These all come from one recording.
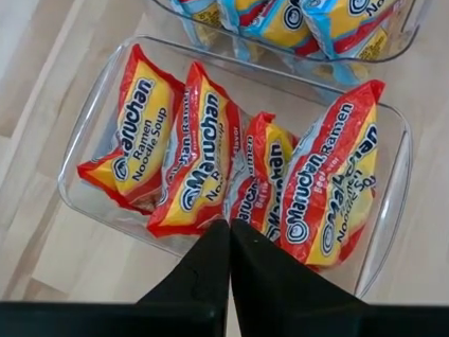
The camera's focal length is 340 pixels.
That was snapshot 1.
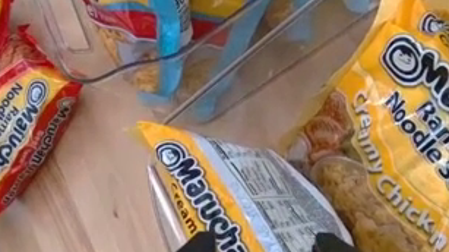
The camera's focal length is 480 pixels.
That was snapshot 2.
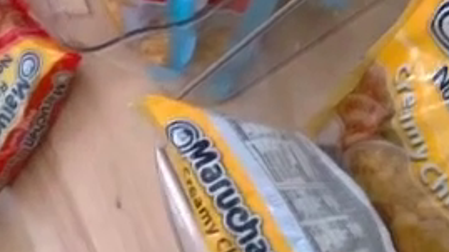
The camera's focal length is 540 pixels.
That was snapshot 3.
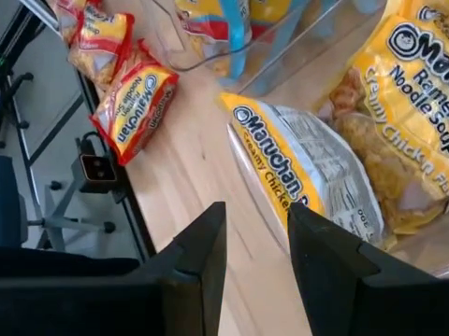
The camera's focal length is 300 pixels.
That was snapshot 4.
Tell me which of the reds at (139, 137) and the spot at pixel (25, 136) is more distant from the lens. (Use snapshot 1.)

the spot at pixel (25, 136)

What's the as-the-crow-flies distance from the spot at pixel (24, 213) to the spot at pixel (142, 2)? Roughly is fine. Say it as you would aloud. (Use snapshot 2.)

nine inches

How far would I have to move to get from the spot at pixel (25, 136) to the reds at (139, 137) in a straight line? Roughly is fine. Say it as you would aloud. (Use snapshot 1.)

eight inches

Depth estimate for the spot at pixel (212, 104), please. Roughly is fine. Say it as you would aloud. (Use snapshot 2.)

thirteen inches

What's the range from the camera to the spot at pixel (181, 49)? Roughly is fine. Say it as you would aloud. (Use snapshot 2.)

eleven inches

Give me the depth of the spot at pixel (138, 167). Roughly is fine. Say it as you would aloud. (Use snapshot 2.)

fourteen inches

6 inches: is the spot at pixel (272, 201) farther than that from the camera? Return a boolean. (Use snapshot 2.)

true

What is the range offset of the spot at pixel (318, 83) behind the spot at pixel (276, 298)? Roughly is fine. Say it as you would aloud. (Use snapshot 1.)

twelve inches

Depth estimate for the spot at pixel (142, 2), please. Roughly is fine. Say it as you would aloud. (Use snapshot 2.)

ten inches

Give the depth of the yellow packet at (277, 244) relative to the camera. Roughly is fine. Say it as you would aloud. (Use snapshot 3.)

seven inches

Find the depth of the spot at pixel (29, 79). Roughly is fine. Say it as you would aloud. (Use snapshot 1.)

sixteen inches

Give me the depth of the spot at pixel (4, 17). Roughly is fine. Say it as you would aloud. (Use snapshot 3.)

sixteen inches

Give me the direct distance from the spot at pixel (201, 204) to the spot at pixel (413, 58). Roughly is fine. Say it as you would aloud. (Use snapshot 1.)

eleven inches

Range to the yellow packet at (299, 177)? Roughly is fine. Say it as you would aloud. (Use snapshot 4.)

seven inches

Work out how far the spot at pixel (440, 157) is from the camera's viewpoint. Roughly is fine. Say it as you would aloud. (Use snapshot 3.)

eight inches

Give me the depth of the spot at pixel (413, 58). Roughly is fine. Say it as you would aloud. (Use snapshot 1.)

fifteen inches

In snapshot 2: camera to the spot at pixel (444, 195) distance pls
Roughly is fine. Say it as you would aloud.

eight inches

